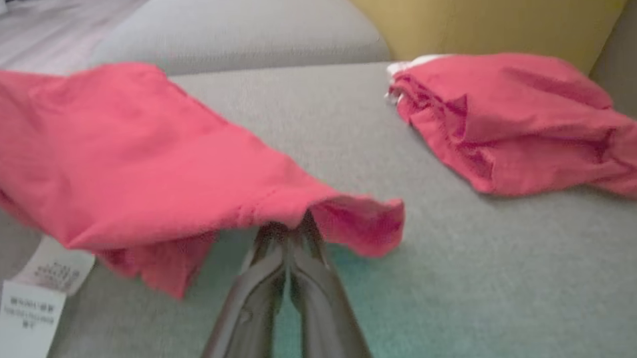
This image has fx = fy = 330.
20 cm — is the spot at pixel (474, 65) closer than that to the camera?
No
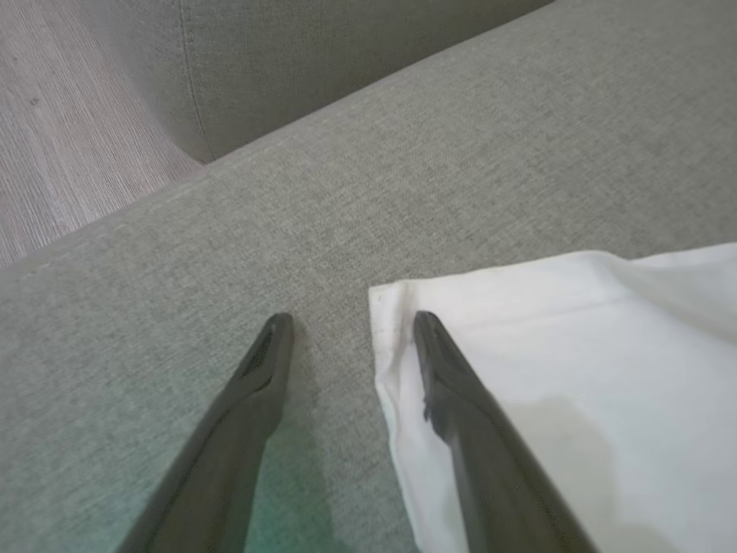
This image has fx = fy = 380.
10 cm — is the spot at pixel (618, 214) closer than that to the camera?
No
